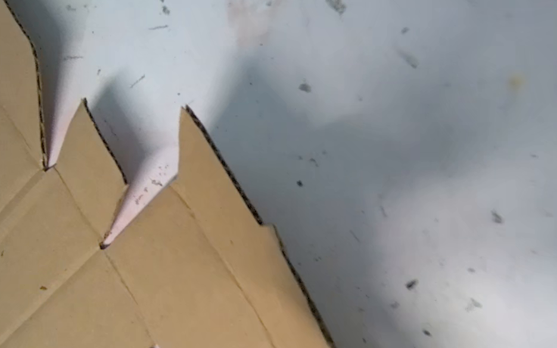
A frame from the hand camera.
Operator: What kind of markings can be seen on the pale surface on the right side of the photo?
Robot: It has small dark specks and scuff marks scattered over it.
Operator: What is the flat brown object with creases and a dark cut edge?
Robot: It is a piece of cardboard.
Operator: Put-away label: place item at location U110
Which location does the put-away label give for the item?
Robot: Location U110
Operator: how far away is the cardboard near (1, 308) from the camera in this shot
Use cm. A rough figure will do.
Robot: 24 cm or so.
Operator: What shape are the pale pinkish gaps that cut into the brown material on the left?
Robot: They are narrow, tapering notches that come to a point.
